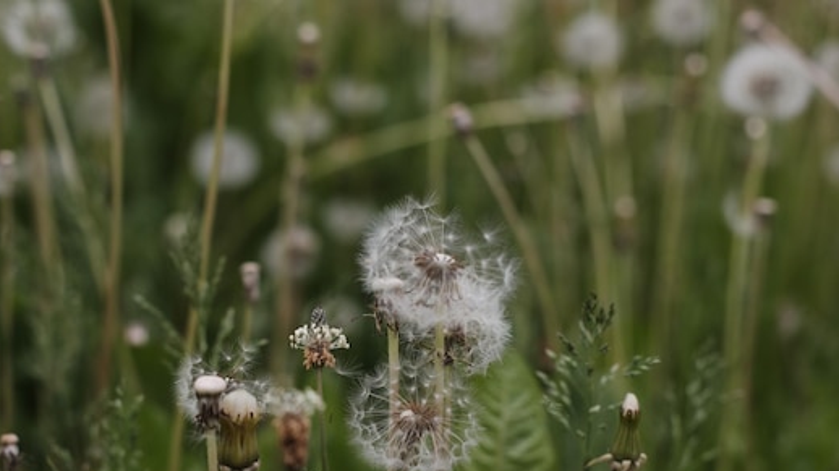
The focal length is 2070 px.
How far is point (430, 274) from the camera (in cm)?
56.9
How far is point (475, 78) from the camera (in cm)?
126.6
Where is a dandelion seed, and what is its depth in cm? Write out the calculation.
Location: (765, 83)
Endpoints: (723, 73), (810, 93)
Span in the image = √((810 - 723)² + (93 - 73)²) = 89 px
Actual span ≈ 4.2 cm
Depth = focal length × actual span / span in the image = 2070 × 4.2 / 89 = 97.7 cm
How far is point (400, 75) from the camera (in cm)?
130.0
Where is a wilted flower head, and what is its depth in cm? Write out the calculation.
Location: (439, 279)
Endpoints: (374, 224), (507, 337)
Span in the image = √((507 - 374)² + (337 - 224)²) = 175 px
Actual span ≈ 4.9 cm
Depth = focal length × actual span / span in the image = 2070 × 4.9 / 175 = 58.0 cm
